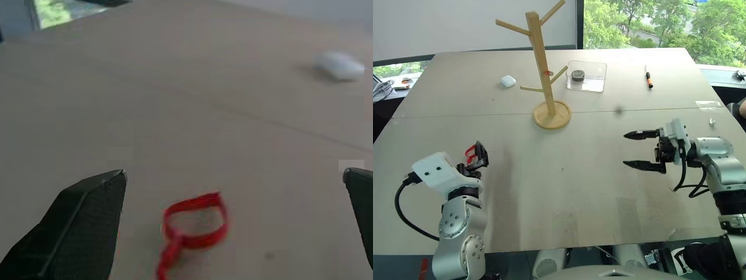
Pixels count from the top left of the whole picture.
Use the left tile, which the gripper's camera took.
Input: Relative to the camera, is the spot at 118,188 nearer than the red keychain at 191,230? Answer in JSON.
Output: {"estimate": true}
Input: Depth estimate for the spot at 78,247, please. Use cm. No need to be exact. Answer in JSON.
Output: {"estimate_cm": 7}
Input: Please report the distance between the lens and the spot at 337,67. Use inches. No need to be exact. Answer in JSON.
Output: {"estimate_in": 16}
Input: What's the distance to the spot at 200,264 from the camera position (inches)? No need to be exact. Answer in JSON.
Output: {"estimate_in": 7}
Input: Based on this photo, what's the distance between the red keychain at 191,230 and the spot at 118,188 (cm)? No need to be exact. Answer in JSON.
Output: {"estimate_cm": 10}
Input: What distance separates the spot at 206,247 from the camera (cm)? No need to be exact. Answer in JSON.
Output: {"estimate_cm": 18}
